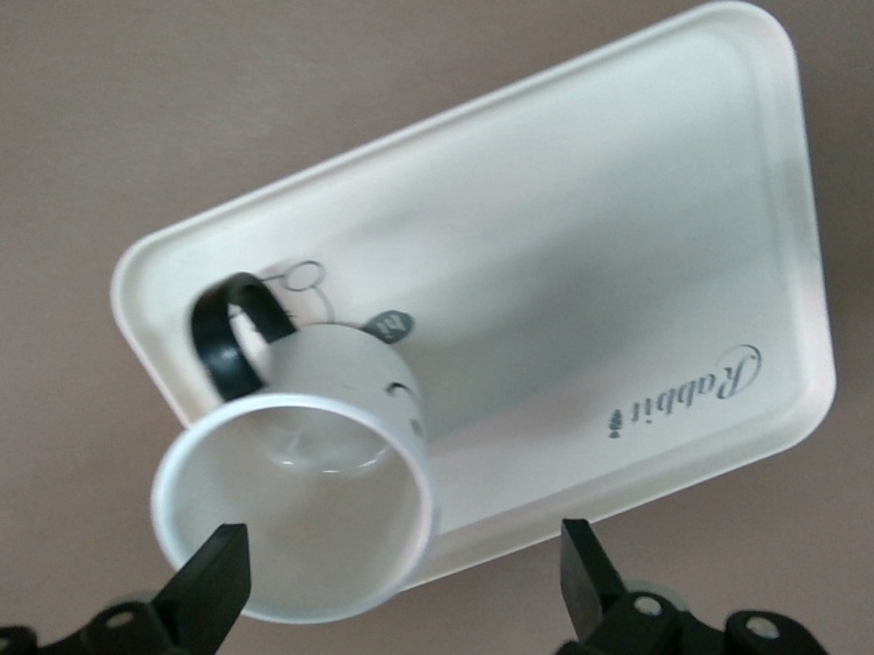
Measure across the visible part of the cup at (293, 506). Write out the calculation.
Actual span ≈ 12.0 cm
Endpoints: (269, 620), (334, 324)
Span in the image = √((334 - 269)² + (620 - 324)²) = 303 px
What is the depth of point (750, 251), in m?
0.255
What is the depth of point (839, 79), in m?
0.232
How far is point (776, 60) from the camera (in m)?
0.222
